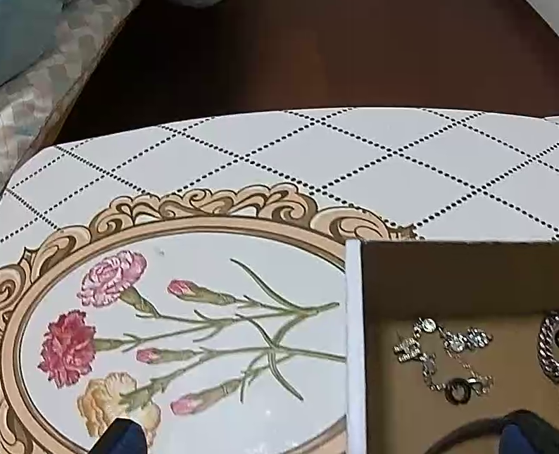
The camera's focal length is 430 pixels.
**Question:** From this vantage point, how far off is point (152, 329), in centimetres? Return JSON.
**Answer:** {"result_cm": 23.3}

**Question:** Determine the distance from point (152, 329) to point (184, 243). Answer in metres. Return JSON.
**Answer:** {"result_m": 0.059}

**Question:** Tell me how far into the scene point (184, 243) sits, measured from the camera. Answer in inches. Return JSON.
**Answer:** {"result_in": 10.4}

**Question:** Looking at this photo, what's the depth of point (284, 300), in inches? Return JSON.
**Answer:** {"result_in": 9.2}

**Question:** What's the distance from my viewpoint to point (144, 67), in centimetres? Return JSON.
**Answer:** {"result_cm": 124.2}

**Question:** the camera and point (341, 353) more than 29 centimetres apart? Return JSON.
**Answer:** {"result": false}

